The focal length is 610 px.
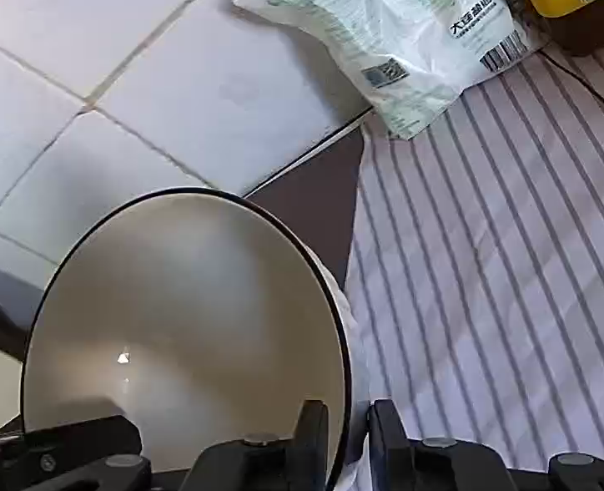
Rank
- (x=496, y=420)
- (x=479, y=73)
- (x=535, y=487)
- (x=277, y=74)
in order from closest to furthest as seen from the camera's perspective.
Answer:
(x=535, y=487)
(x=496, y=420)
(x=479, y=73)
(x=277, y=74)

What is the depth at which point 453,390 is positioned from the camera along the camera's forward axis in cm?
25.2

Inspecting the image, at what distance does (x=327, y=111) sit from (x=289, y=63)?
4.5cm

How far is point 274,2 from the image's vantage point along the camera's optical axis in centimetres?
28.6

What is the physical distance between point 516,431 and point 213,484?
17.7 cm

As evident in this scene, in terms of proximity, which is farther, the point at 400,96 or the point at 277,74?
the point at 277,74

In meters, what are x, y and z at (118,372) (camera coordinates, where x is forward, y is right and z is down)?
(0.185, -0.057, 0.038)

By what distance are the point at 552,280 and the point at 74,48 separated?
27.4cm

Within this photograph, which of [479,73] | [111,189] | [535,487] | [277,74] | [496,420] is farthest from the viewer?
[111,189]

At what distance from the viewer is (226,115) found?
1.230 ft

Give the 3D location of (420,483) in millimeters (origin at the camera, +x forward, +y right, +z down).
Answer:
(90, 18, 37)

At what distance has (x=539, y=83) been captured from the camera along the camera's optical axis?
0.945ft

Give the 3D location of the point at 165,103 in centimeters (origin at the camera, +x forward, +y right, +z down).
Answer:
(36.3, -8.2, -8.5)

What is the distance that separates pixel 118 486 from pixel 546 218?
226 millimetres

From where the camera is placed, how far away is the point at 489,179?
28.6cm

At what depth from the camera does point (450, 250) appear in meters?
0.286

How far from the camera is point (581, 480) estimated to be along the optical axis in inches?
3.03

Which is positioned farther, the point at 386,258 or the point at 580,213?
the point at 386,258

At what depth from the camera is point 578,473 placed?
7.9cm

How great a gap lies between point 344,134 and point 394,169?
0.206 feet

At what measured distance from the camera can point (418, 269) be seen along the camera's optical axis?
11.60 inches

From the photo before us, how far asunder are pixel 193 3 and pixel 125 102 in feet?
0.256

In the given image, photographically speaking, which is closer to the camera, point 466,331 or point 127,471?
point 127,471
